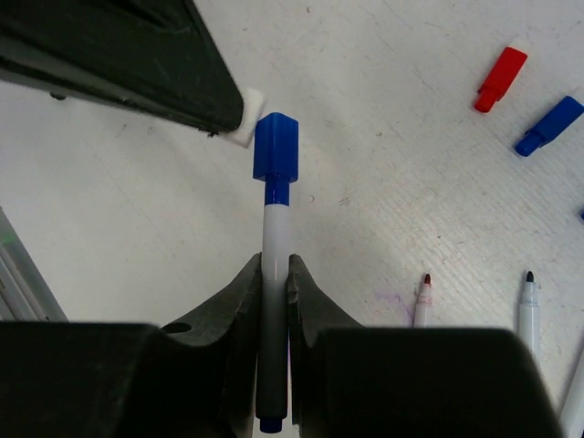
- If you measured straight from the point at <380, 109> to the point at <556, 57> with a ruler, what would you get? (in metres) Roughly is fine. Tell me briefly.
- 0.10 m
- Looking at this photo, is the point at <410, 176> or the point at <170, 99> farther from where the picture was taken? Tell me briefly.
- Farther: the point at <410, 176>
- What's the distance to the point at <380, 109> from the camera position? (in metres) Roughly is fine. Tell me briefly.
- Roughly 0.21 m.
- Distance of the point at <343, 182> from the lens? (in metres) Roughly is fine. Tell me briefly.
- Maybe 0.22 m.
